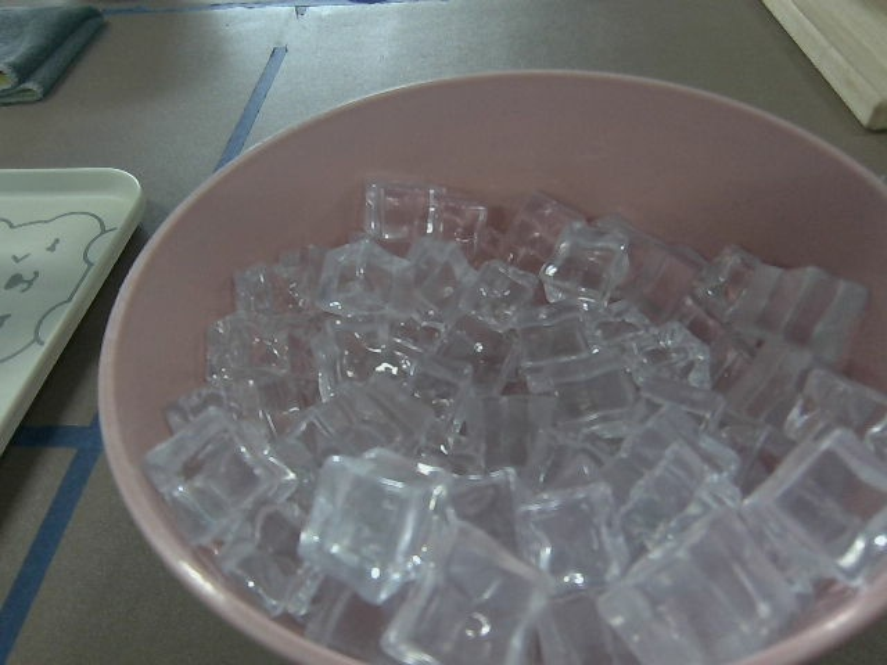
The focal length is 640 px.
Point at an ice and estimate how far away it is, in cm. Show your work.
Position in the image: (374, 520)
Opposite edges: (341, 581), (399, 458)
Apparent span = √((399 − 341)² + (581 − 458)²) = 136 px
True span ≈ 3.1 cm
Distance from the camera = focal length × true span ÷ apparent span = 640 × 3.1 ÷ 136 = 14.6 cm
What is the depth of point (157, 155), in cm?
37.9
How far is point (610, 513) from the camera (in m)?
0.156
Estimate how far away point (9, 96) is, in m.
0.430
